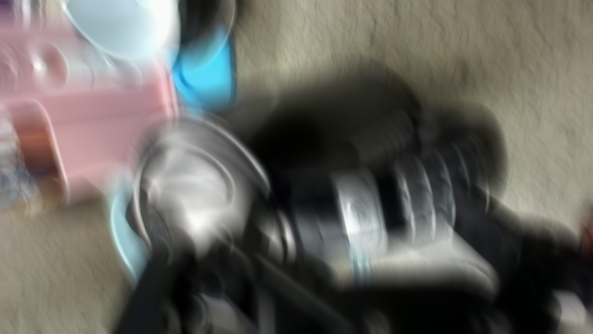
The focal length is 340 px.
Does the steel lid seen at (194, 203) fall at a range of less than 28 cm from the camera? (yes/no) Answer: Yes
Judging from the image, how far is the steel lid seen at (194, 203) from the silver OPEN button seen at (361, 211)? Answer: 9.1 cm
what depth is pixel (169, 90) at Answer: 49.7 cm
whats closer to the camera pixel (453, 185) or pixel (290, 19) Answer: Pixel (453, 185)
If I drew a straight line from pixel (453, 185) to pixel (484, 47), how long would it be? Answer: 21.3 cm
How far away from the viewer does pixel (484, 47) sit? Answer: 30.1 cm
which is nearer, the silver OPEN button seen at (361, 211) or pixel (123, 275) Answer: The silver OPEN button seen at (361, 211)
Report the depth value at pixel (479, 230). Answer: 13.8 cm
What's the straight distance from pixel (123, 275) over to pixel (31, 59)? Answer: 36.3 cm
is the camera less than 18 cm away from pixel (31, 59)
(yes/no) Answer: No
